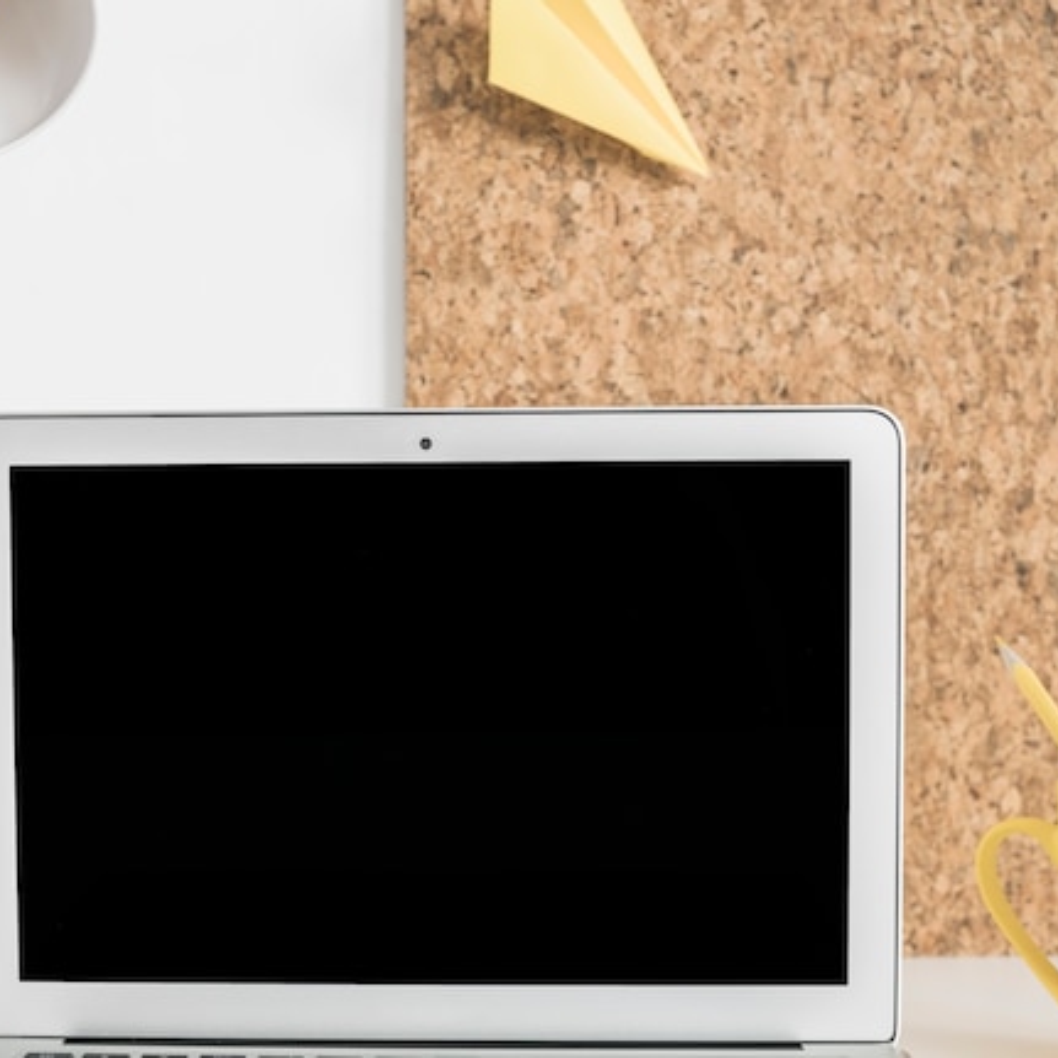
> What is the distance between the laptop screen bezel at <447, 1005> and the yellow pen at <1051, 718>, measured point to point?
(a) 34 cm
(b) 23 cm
b
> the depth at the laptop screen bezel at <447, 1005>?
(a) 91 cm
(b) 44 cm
a
